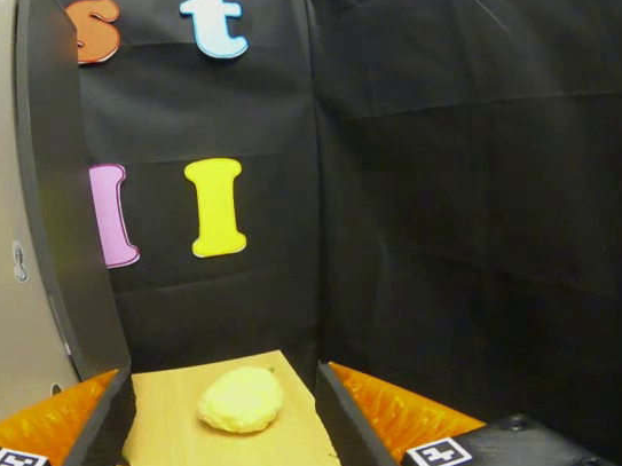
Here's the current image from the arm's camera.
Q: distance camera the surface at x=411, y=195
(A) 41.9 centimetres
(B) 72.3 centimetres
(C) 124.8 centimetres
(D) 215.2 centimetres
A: B
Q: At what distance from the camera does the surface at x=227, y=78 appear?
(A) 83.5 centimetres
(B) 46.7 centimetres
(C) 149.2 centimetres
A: A
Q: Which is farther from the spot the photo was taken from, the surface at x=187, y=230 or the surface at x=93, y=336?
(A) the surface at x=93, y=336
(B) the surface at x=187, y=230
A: B
